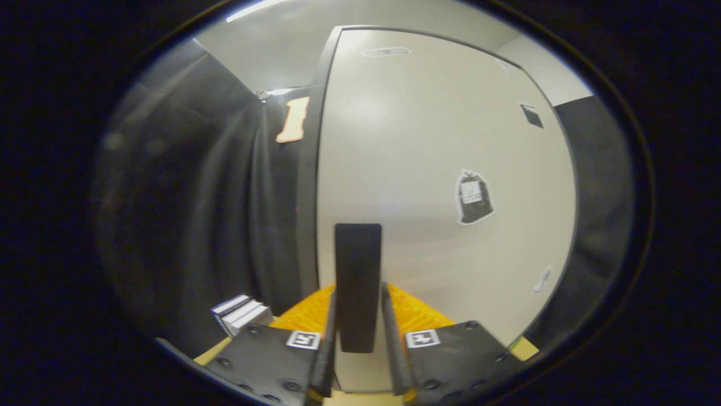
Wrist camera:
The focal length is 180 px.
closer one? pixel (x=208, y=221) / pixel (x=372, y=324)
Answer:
pixel (x=372, y=324)
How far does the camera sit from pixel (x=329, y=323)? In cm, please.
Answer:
8.1 centimetres
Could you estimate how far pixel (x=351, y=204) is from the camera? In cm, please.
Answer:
15.2 centimetres
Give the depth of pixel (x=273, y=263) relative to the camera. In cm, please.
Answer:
68.0 centimetres
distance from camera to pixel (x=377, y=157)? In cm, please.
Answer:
15.4 centimetres
